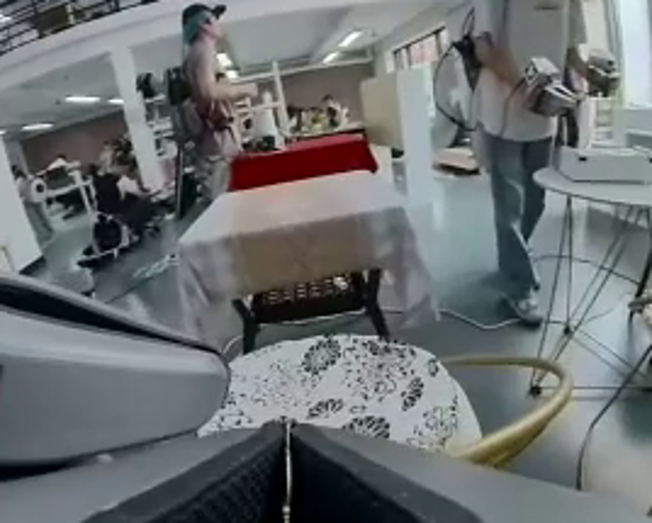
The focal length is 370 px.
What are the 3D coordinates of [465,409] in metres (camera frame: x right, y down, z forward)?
(0.208, 0.219, 0.515)

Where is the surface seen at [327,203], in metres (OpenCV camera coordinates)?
(0.005, -0.172, 1.074)

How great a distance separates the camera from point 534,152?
4.508 feet

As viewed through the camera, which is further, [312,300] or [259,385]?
[312,300]

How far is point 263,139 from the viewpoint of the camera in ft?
6.455

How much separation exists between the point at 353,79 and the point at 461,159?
2.321m

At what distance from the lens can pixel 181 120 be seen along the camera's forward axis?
1.906m

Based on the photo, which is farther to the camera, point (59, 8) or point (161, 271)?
point (59, 8)

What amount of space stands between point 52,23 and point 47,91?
973 millimetres

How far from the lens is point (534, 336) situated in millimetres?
1395

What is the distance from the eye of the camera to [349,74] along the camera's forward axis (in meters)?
5.378

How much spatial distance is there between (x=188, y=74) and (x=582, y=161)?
6.150 feet

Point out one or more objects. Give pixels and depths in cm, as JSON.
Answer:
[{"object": "cushion", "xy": [339, 385], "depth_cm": 64.9}]

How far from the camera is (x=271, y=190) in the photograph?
1359mm

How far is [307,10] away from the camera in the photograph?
4.153 metres

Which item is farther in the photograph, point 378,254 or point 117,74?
point 117,74

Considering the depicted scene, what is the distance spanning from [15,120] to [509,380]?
6469mm

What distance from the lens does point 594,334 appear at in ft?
4.393
